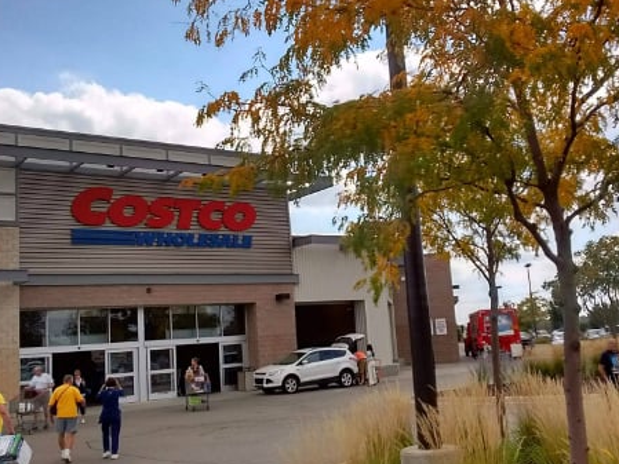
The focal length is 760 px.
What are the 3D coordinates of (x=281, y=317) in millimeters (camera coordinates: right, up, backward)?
(-1109, -3437, -30723)

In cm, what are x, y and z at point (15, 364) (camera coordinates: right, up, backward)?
(-921, -415, -2392)

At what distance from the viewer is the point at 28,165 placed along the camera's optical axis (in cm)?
2544

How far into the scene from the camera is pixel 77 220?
26.3 meters

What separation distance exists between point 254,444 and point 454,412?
7817 mm

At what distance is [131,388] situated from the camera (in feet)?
89.1

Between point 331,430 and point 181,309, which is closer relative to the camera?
point 331,430

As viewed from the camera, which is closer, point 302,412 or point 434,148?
point 434,148

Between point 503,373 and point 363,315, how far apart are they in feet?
69.4

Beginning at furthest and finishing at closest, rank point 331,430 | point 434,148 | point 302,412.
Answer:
1. point 302,412
2. point 331,430
3. point 434,148

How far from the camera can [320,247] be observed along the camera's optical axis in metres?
32.8

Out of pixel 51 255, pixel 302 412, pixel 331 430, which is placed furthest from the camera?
pixel 51 255

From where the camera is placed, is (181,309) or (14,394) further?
(181,309)

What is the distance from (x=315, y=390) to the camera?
27.8 m

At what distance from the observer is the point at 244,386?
29.5 m

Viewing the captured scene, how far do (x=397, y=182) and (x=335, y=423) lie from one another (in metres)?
5.07

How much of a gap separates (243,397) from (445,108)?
2354cm

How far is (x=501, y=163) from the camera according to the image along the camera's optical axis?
490cm

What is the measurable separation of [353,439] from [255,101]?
159 inches

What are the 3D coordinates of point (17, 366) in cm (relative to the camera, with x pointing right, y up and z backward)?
(-917, -424, -2394)

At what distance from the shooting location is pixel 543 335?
2951 inches

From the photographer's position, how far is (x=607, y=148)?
17.8ft

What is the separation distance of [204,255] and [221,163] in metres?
3.81
